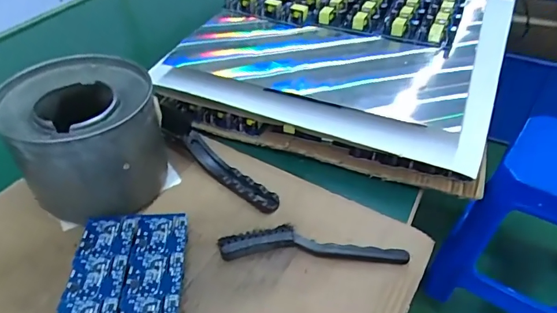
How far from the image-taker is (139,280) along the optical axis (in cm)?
33.9

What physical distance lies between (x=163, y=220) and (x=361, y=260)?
19.0cm

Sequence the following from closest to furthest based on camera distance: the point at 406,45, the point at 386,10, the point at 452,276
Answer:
1. the point at 406,45
2. the point at 386,10
3. the point at 452,276

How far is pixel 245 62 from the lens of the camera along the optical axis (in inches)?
20.85

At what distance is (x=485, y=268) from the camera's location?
1382mm

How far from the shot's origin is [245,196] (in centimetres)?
42.9

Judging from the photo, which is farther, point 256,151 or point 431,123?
point 256,151

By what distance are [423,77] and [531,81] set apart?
1.245 m

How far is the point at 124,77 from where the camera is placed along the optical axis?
43.3 cm

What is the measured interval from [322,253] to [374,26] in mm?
348

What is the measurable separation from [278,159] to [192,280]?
184mm

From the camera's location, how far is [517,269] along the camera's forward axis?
1.351m

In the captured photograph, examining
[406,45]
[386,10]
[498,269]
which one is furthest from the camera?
[498,269]

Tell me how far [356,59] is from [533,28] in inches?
50.29

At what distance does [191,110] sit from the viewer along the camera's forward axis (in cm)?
54.4

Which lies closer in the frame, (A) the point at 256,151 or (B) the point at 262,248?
(B) the point at 262,248

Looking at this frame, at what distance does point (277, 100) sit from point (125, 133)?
0.191m

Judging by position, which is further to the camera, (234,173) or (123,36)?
(123,36)

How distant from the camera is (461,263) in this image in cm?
113.5

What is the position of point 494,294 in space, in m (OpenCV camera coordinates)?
(0.579, 0.372, 1.090)

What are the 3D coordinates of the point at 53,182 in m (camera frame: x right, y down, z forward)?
(-0.201, 0.023, 0.366)

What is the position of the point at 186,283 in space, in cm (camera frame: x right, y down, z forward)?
(-8.2, 11.3, 35.9)

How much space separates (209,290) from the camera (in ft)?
1.166
